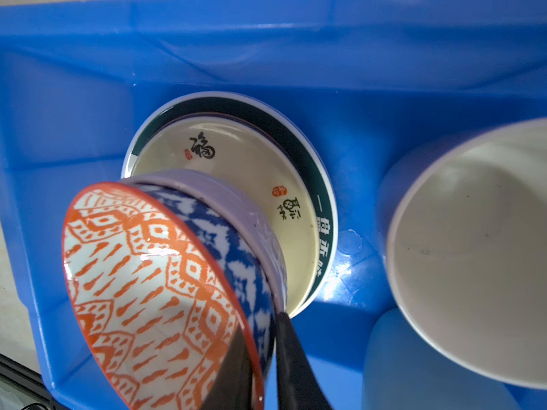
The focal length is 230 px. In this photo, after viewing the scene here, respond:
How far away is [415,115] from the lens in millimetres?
153

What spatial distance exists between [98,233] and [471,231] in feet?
0.72

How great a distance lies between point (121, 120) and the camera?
18.9 cm

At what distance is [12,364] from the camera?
0.39 m

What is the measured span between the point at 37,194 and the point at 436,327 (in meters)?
0.23

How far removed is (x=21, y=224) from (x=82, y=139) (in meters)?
0.06

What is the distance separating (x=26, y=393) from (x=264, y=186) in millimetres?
588

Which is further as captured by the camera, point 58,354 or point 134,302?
point 58,354

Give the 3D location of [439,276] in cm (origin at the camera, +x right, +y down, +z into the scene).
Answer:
(9.9, 4.0, 14.3)

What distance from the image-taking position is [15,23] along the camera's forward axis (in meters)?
0.10

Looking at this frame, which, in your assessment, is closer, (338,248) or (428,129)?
(428,129)

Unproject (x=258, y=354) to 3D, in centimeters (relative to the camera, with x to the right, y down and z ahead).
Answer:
(-0.5, 4.4, 7.4)

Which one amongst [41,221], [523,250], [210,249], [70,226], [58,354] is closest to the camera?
[210,249]

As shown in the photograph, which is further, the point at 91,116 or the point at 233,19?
the point at 91,116

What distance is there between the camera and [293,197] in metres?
0.15

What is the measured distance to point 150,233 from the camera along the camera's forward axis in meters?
0.13

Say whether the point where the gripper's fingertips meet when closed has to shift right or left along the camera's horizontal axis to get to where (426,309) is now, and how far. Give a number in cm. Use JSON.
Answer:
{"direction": "right", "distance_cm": 7.2}

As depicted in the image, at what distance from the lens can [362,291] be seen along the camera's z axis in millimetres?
195

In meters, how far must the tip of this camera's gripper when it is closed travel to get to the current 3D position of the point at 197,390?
0.06

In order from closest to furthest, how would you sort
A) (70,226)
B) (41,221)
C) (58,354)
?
(70,226)
(41,221)
(58,354)

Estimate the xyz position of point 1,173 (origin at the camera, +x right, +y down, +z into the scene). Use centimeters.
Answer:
(-16.2, -1.7, 12.9)

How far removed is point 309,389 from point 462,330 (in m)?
0.08

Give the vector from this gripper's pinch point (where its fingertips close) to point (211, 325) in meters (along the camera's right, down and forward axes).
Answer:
(-0.032, 0.019, 0.040)

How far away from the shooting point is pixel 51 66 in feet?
0.45

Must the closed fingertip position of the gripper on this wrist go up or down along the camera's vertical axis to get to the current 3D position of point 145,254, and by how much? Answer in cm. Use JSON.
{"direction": "up", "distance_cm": 1.9}

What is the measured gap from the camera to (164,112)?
162mm

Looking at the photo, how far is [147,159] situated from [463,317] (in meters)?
0.21
